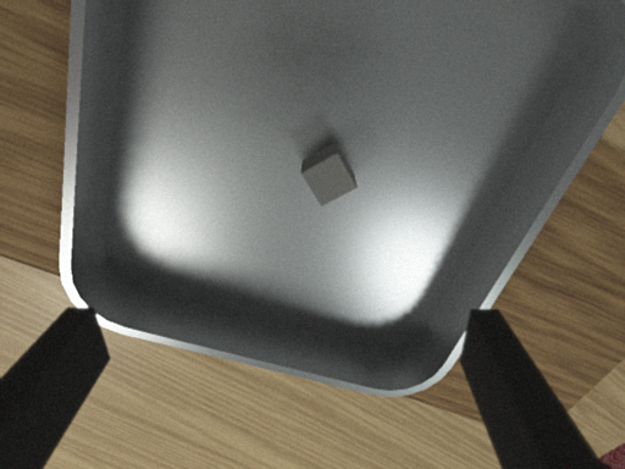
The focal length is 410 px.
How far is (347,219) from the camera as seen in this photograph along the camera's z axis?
0.914ft

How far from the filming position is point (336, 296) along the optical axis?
30.8 centimetres

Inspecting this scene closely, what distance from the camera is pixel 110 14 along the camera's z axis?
0.21 m

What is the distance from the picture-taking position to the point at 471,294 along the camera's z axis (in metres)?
0.27

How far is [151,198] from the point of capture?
274 millimetres

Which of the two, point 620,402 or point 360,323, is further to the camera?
point 620,402

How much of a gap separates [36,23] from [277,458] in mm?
396

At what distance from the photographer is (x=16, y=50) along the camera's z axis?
9.30 inches

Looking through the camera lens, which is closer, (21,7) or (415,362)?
(21,7)

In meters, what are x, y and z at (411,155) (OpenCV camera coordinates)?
(0.062, -0.049, 0.258)

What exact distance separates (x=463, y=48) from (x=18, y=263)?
33.2 cm

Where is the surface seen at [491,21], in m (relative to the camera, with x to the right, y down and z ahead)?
(0.096, -0.115, 0.223)

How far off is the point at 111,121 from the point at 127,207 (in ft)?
0.19

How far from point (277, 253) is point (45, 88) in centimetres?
17.3

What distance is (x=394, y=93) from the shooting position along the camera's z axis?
24.1cm

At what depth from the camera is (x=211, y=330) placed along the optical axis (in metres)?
0.29
